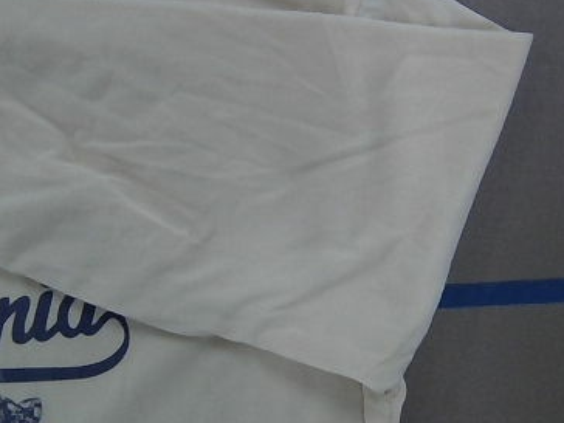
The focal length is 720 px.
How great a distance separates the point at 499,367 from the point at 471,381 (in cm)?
1.3

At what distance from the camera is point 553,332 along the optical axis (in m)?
0.293

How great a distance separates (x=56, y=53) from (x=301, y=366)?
167 mm

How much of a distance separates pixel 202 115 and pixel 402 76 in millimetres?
84

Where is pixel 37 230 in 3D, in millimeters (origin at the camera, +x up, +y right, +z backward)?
(-8, -100, -295)

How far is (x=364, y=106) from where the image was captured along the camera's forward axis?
0.294 metres

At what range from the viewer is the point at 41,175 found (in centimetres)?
29.9

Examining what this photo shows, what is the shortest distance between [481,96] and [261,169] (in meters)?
0.094

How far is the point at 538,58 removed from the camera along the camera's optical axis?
0.301m

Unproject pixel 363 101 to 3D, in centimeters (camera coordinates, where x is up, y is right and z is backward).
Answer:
(4.5, 3.3, -29.4)

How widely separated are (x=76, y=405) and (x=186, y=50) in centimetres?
15.4

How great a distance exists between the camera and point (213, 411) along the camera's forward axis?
28.9 centimetres

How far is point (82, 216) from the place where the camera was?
0.971ft

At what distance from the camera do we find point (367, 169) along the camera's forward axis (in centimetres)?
29.2

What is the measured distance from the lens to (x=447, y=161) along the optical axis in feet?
0.953

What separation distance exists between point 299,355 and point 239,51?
128mm

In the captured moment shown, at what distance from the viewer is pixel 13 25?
306mm

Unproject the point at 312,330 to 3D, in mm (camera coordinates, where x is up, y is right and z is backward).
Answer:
(-47, 12, -283)
